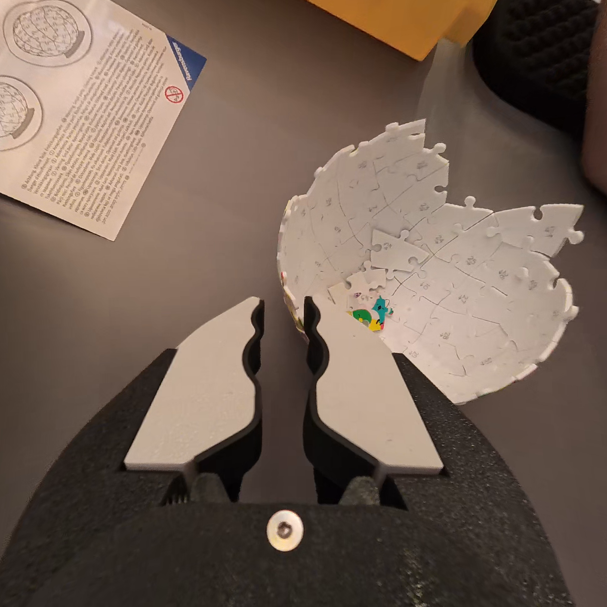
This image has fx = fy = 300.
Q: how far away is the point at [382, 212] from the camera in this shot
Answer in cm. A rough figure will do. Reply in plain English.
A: The point at [382, 212] lies at roughly 19 centimeters from the camera.
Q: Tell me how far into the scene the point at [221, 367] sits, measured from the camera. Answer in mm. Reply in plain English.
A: The camera sees the point at [221, 367] at a depth of 85 millimeters.
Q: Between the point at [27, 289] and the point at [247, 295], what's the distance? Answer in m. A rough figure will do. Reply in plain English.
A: The vector from the point at [27, 289] to the point at [247, 295] has a length of 0.13 meters.
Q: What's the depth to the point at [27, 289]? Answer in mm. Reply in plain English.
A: Seen from the camera, the point at [27, 289] lies at a depth of 166 millimeters.
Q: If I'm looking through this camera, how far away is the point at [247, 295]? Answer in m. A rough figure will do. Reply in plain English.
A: Relative to the camera, the point at [247, 295] sits at a depth of 0.20 meters.
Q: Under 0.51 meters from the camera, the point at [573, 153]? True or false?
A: True.
